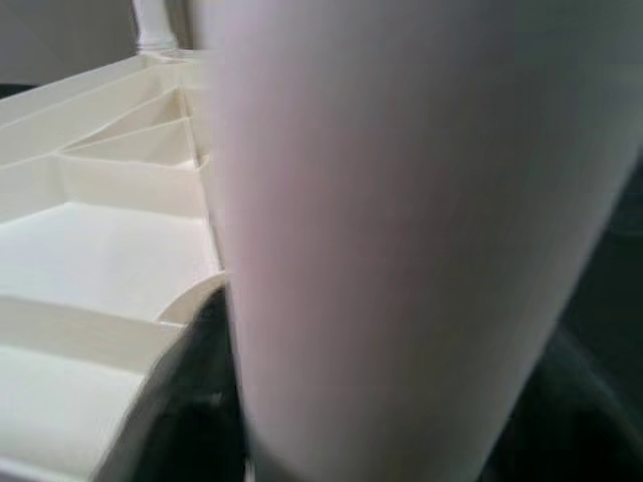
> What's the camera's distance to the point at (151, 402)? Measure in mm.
58
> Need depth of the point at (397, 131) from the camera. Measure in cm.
4.6
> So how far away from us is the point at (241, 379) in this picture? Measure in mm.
62
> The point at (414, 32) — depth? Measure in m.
0.042
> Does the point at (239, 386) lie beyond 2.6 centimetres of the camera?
yes
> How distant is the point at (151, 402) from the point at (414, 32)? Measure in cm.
5.8
